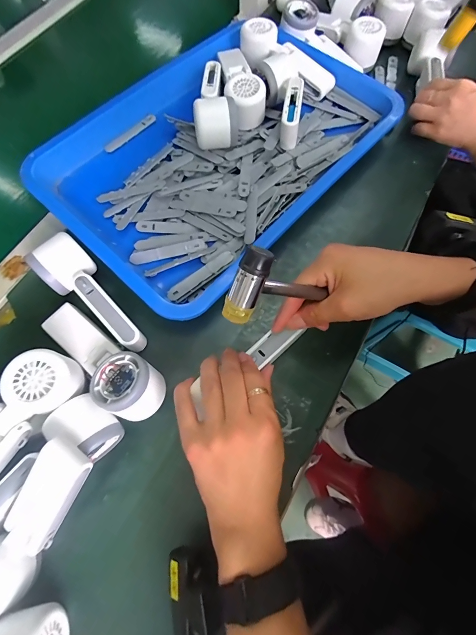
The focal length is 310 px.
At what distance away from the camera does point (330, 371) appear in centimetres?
35.1

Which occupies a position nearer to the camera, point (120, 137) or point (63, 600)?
point (63, 600)

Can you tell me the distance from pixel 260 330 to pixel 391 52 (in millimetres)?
558

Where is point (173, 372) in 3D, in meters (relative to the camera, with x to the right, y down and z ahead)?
(-0.075, 0.063, 0.351)

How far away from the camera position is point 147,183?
42.2cm

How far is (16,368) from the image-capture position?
0.28 metres

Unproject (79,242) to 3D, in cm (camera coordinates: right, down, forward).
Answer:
(-19.3, -9.1, 37.2)

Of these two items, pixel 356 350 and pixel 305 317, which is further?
pixel 356 350

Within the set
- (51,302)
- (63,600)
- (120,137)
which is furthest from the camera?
(120,137)

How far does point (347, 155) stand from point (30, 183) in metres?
0.41

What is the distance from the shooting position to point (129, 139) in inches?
18.43

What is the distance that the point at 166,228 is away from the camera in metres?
0.41

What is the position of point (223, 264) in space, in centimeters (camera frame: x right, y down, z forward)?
(-1.8, -6.5, 38.0)

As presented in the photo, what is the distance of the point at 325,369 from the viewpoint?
0.35 m

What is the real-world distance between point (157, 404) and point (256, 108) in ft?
1.37

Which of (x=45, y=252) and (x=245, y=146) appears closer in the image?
(x=45, y=252)

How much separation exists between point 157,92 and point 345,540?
2.829 ft

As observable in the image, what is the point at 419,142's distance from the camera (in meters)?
0.45

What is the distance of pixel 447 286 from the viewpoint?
0.26m

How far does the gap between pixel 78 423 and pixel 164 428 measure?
0.09 metres

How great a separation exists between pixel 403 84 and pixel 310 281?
18.06 inches

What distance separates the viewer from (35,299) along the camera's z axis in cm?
39.2

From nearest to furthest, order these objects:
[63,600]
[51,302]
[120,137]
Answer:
[63,600] < [51,302] < [120,137]
